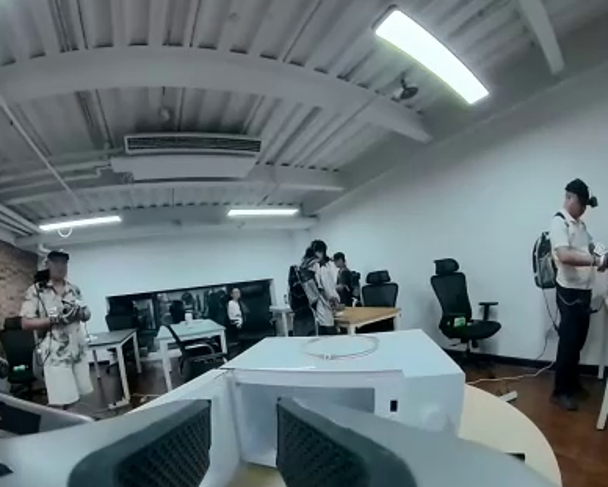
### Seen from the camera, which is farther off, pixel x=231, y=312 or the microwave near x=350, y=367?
Pixel x=231, y=312 is further.

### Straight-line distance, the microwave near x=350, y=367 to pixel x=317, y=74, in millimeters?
Close to 2415 millimeters.

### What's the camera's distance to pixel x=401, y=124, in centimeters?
That's 260.6 centimeters.

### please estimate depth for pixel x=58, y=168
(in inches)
It's roughly 65.3 inches from the lens.

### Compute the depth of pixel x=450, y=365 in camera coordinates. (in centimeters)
34.3 centimeters, roughly.

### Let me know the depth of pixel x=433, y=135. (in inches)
112.6 inches.

